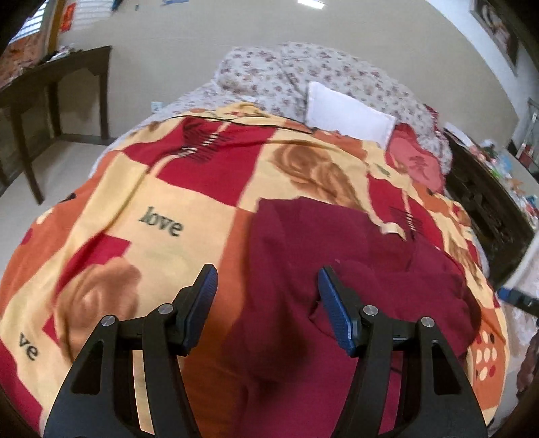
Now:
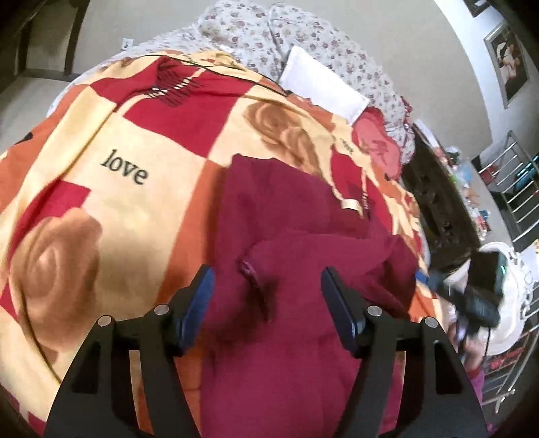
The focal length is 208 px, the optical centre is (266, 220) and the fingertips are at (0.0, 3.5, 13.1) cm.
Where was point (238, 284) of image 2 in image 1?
[272, 323]
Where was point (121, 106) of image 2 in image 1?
[153, 167]
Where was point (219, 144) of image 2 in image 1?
[249, 192]
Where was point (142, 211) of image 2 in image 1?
[179, 260]
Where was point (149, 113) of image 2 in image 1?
[180, 171]
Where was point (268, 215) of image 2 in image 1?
[300, 252]
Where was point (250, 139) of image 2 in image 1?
[279, 183]
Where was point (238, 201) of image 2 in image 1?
[267, 243]
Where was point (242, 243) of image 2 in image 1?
[274, 282]
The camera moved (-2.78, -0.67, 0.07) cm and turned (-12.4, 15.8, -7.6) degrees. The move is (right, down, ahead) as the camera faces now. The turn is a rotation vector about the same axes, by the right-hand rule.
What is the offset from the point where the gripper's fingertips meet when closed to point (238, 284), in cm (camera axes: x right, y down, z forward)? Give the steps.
Same point in image 1: (272, 323)
Lens distortion: small
Without the rotation = (272, 323) rotated by (12.4, -15.8, 7.6) degrees = (205, 270)
Shift in x = 205 − 238 = -33 px
Pixels from centre = 205 − 266 = -61 px
Depth = (focal length × move right − pixels from centre × move ahead) ÷ shift = (208 × (-2.78) − (-61) × 0.07) ÷ (-33) = (-578.24 − (-4.27)) ÷ (-33) = -573.97 ÷ (-33) = 17.4 cm
Right of the camera ≈ -2.5 cm
Down from the camera ≈ 5.6 cm
Offset = (right, down, depth) − fingertips = (-2.5, 5.6, 17.4) − (0.0, 3.5, 13.1) = (-2.5, 2.1, 4.3) cm
Between the fingers? no
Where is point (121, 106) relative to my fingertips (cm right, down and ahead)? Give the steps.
Same point in image 1: (153, 167)
Lens distortion: too large to triangulate
Depth by eye ≈ 17.9 cm
Right of the camera ≈ -17.8 cm
Down from the camera ≈ -14.0 cm
Offset = (right, down, depth) − fingertips = (-17.8, -14.0, 17.9) − (0.0, 3.5, 13.1) = (-17.8, -17.5, 4.8) cm
Between the fingers? no
